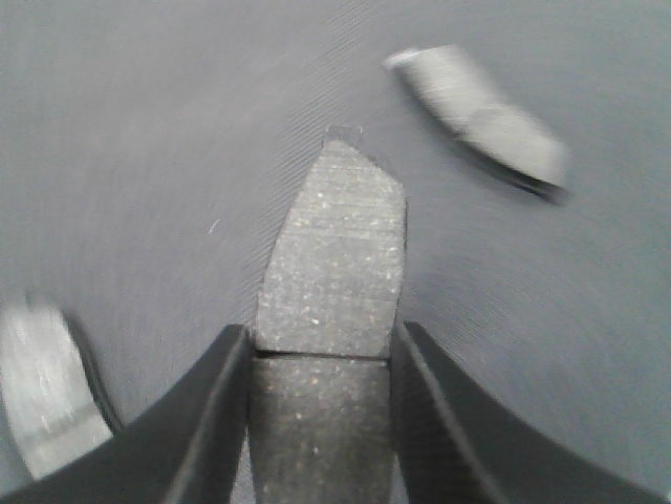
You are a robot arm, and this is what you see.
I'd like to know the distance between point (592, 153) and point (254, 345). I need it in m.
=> 0.253 m.
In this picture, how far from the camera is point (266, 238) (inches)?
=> 10.2 in.
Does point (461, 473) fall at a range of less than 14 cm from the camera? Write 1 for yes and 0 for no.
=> 1
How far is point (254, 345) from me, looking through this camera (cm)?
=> 12.1 cm.
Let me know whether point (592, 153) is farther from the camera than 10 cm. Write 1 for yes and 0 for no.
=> 1
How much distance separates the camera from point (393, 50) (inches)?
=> 11.8 in.
